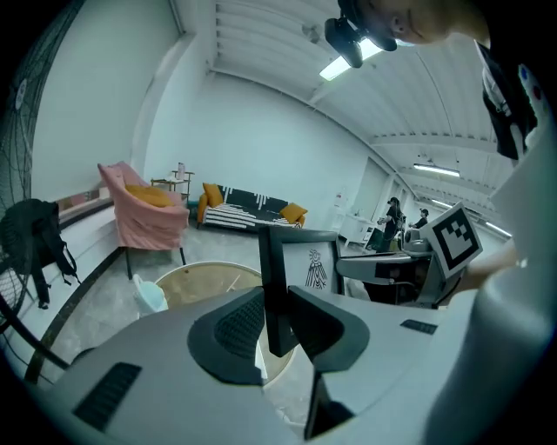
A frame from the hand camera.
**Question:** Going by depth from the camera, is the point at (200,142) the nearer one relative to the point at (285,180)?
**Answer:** yes

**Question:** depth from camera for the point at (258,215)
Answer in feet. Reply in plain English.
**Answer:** From where the picture was taken, the point at (258,215) is about 6.9 ft away.

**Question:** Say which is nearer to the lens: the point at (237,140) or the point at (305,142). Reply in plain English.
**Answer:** Of the two, the point at (237,140) and the point at (305,142), the one nearest the camera is the point at (237,140).

